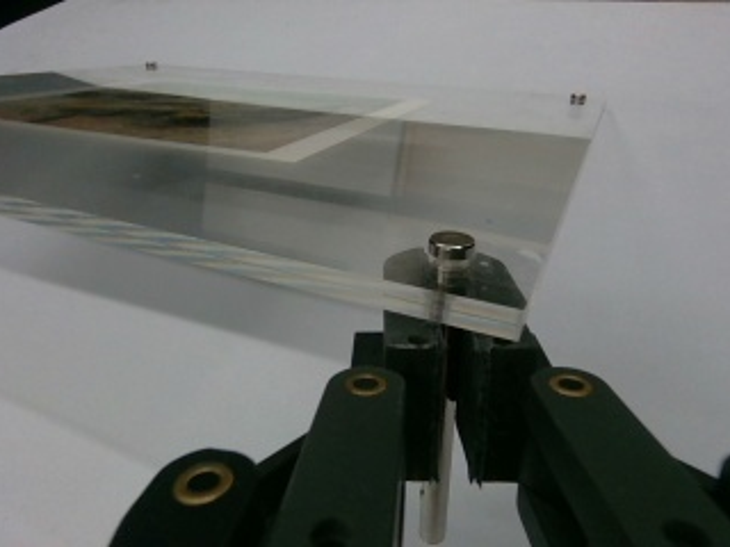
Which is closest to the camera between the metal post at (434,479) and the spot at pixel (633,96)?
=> The metal post at (434,479).
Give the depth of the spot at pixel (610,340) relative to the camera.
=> 16.3 cm.
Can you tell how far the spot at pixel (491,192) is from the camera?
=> 22.1 cm.
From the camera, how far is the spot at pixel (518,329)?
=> 7.6 cm.
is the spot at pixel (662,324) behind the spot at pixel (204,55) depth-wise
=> No.
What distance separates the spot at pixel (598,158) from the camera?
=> 23.4 cm.
